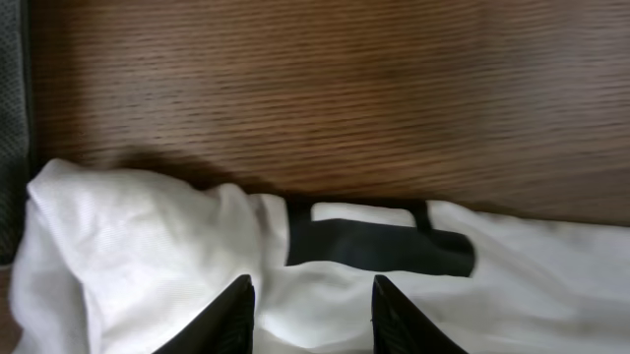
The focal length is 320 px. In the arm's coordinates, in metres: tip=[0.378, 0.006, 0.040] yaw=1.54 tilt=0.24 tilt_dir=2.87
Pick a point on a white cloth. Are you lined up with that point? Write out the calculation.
White cloth: at (141, 244)
Where the gripper would land: (308, 242)
Error right in the picture ≈ -0.057 m
Error up in the picture ≈ 0.007 m
Picture right, in the arm's axes = (cos(yaw), sin(yaw)) = (cos(1.54), sin(1.54)) = (0.031, 1.000)
Picture up, in the arm's axes = (-sin(yaw), cos(yaw)) = (-1.000, 0.031)
Move = error right × picture right + error up × picture up = -0.057 × (0.031, 1.000) + 0.007 × (-1.000, 0.031) = (-0.009, -0.057) m
New position = tip + move = (0.378, 0.006) + (-0.009, -0.057) = (0.369, -0.051) m
Length of the move = √((-0.009)² + (-0.057)²) = 0.058 m
Lined up (within 0.02 m)? 0.058 ≥ 0.02, so no
